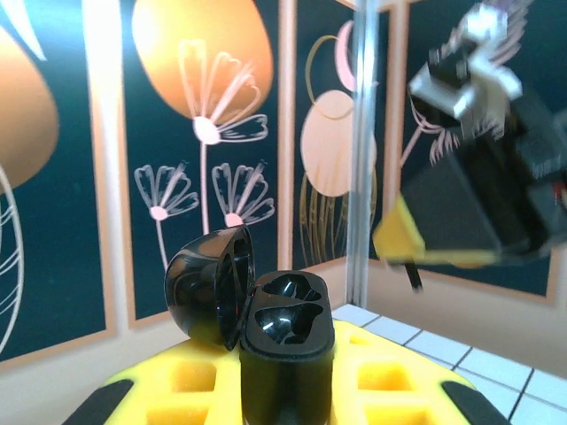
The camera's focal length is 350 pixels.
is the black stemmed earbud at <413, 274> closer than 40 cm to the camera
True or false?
True
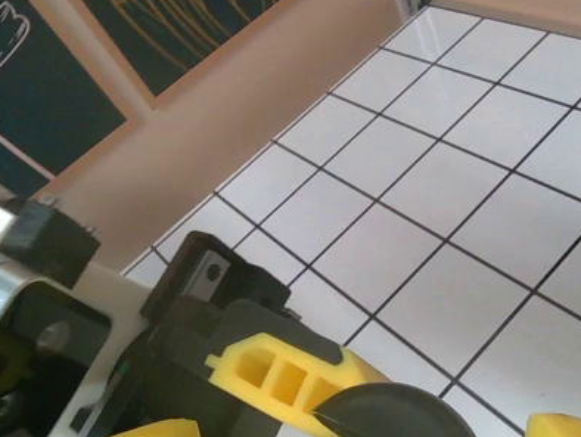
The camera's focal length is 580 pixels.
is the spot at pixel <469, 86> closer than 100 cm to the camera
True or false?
True
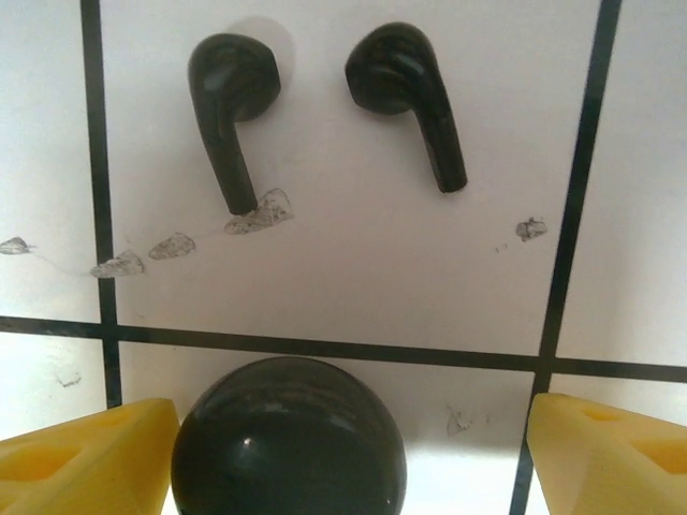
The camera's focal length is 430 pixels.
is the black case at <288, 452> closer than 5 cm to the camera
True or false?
False
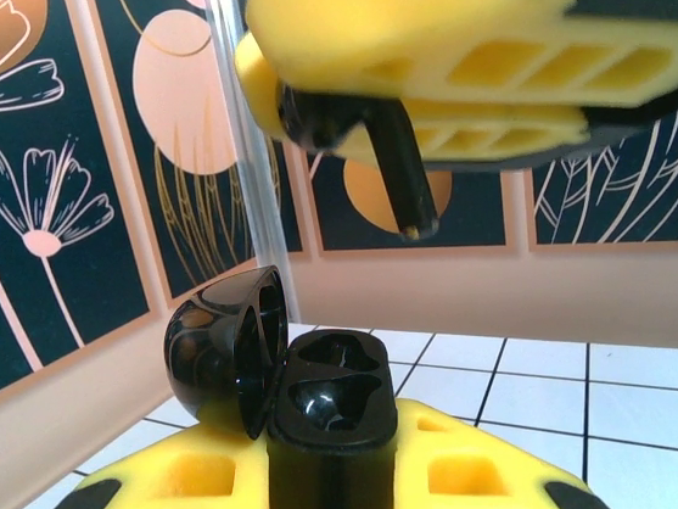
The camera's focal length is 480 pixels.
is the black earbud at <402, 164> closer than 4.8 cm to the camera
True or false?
False
